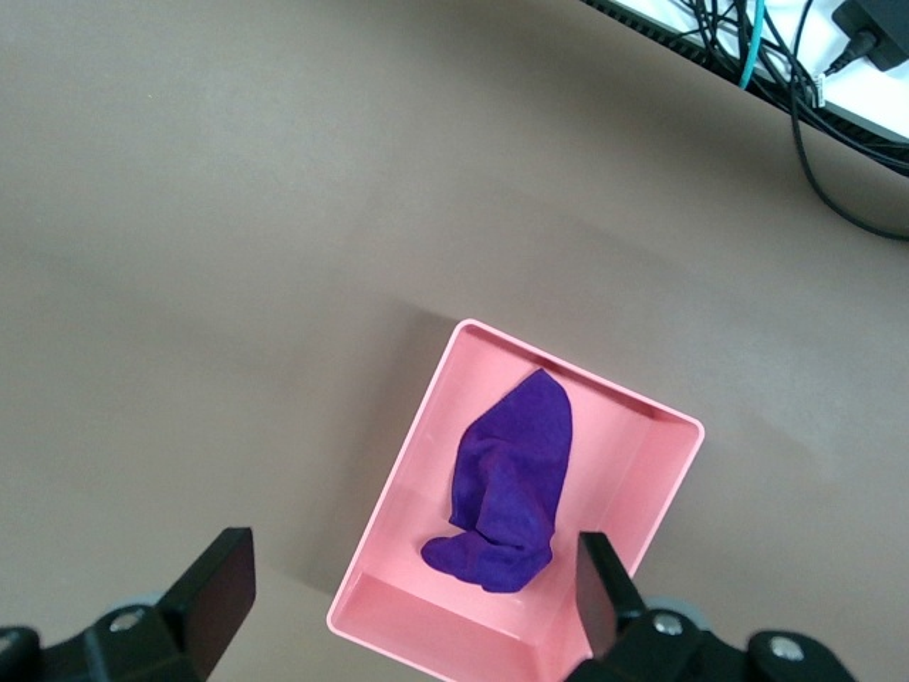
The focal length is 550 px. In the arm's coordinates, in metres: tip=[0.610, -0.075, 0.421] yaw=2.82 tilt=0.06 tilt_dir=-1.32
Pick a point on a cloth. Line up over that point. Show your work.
Cloth: pixel (512, 483)
Where the gripper would land: (457, 373)
Gap right in the picture ≈ 0.055 m
Gap up in the picture ≈ -0.107 m
Picture right, in the arm's axes = (cos(yaw), sin(yaw)) = (cos(2.82), sin(2.82)) = (-0.949, 0.316)
Picture up, in the arm's axes = (-sin(yaw), cos(yaw)) = (-0.316, -0.949)
Move = gap right * picture right + gap up * picture up = 0.055 * (-0.949, 0.316) + (-0.107) * (-0.316, -0.949) = (-0.018, 0.119) m
Target = tip + move = (0.610, -0.075) + (-0.018, 0.119) = (0.592, 0.044) m
Length of the move = sqrt((-0.018)^2 + 0.119^2) = 0.120 m
Lined up before moving (within 0.02 m)? 0.120 >= 0.02, so no
